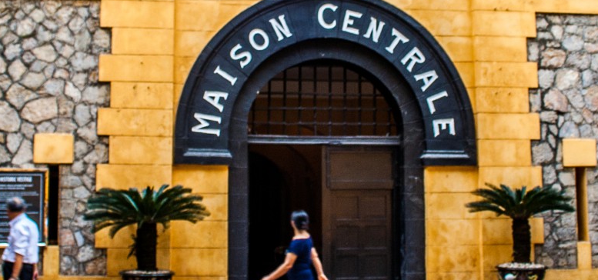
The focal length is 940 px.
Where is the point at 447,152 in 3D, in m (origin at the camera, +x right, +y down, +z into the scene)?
(2.21, 0.19, 13.95)

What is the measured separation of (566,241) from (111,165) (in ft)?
22.4

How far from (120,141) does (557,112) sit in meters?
6.57

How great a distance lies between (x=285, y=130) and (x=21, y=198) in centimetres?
397

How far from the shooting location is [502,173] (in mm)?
13997

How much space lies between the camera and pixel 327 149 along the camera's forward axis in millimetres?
14041

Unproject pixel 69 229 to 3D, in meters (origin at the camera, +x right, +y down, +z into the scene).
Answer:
(-3.19, 1.24, 13.20)

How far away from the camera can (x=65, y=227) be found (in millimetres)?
13194

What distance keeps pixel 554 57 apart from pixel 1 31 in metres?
8.24

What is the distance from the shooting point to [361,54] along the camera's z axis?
14.1 meters

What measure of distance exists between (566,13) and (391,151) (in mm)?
3503

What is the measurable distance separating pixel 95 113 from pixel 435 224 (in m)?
5.19

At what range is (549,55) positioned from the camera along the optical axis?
1434 cm

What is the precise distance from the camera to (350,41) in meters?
13.9

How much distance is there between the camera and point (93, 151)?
13326 millimetres

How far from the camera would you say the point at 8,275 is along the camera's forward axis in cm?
1049

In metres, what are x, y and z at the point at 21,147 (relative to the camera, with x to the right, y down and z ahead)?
(-3.88, 0.10, 13.22)

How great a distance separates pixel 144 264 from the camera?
12408 mm
